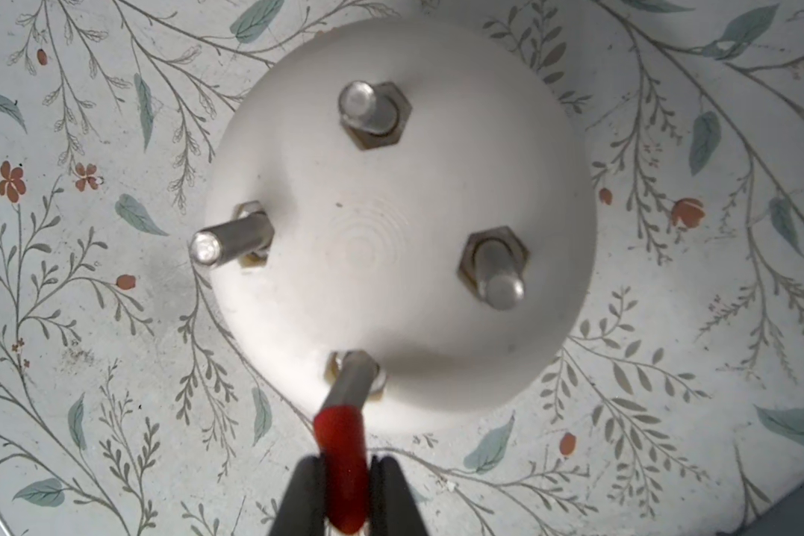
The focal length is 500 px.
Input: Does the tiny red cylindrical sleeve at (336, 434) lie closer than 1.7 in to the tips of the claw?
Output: Yes
